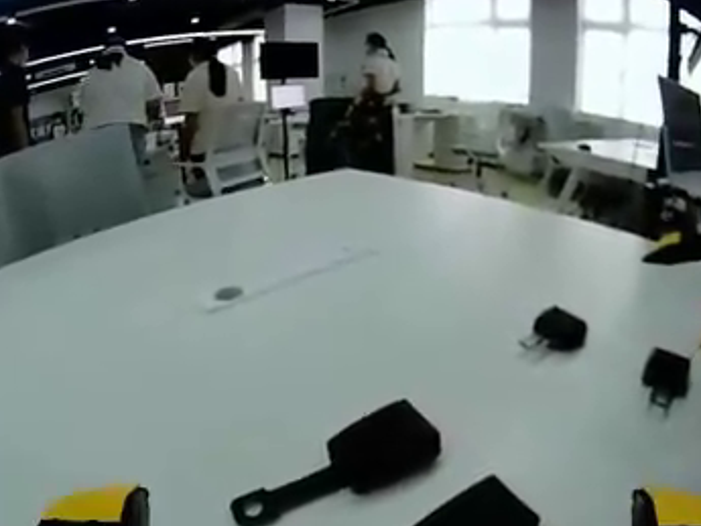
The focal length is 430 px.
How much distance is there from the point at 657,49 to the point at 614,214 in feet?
8.775

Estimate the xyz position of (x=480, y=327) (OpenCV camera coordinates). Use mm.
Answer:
(146, 73, 463)

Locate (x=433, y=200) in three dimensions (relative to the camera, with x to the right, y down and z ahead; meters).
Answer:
(0.191, -0.146, 0.973)

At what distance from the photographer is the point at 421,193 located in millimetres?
1039

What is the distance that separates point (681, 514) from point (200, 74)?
10.419 feet

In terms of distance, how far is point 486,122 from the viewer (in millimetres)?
4639

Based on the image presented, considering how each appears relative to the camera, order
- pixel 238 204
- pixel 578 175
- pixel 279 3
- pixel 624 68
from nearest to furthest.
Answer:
pixel 238 204 → pixel 578 175 → pixel 624 68 → pixel 279 3

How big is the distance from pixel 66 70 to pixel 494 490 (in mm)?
7775

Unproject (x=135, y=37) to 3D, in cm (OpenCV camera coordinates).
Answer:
(-360.8, -372.5, 574.5)

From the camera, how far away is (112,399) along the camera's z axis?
1.220 feet

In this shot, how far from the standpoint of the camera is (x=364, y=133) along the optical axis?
3.241 metres

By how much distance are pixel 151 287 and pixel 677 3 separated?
1.181 m

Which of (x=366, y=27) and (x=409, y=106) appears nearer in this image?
(x=409, y=106)

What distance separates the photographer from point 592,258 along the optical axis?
0.632 metres

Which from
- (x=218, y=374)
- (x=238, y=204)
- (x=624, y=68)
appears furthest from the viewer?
(x=624, y=68)

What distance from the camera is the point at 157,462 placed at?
30.0cm

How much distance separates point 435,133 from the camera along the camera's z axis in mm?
4634

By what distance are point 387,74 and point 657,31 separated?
2.886 m

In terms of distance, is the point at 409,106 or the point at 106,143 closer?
the point at 106,143

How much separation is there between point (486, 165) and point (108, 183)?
3784 millimetres

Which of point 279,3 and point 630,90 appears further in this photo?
point 279,3

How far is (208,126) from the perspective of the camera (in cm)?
264.5

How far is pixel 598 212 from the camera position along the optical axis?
217.3 centimetres
